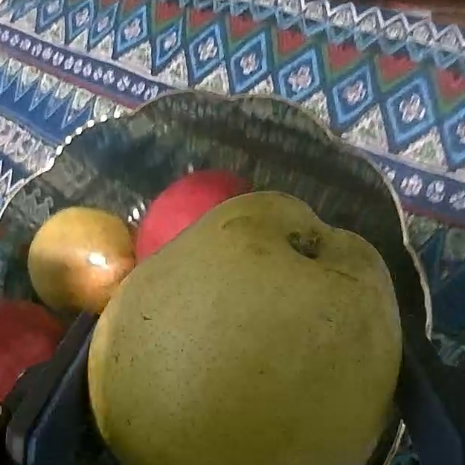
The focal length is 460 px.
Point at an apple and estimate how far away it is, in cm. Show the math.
Position in the image: (192, 196)
Opposite edges: (137, 234), (231, 173)
Size in the image = √((231 - 137)² + (234 - 173)²) = 112 px
Physical size ≈ 5.0 cm
Depth = focal length · physical size / size in the image = 460 · 5.0 / 112 = 20.5 cm
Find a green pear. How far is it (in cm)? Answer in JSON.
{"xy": [246, 356], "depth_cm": 7.6}
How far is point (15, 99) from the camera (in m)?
0.361
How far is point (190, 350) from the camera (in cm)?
7.7
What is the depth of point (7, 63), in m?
0.367
